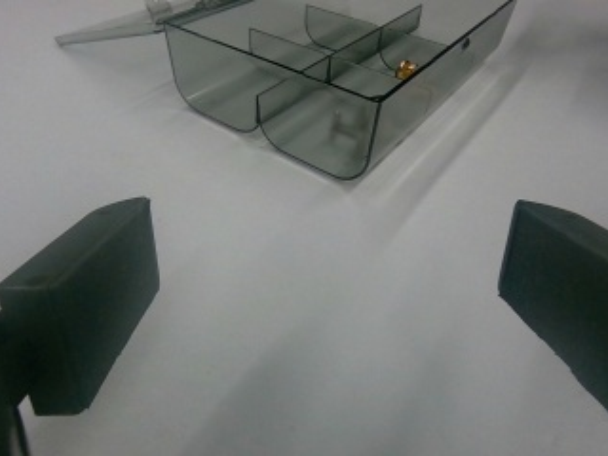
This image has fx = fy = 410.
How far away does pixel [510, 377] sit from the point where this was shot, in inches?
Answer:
5.0
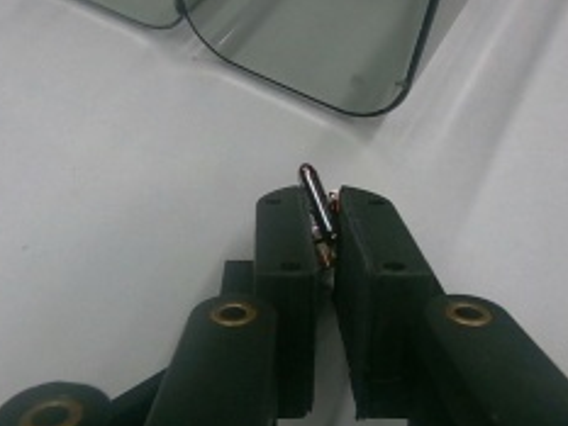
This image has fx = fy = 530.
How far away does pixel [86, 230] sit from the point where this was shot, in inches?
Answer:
4.6
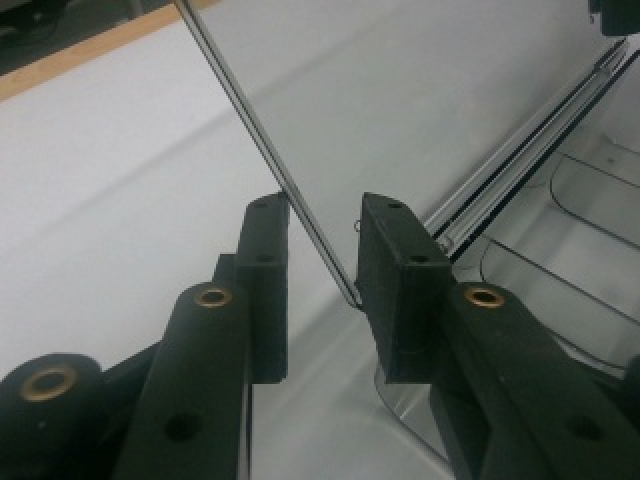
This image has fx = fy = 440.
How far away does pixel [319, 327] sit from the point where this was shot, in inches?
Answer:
6.2
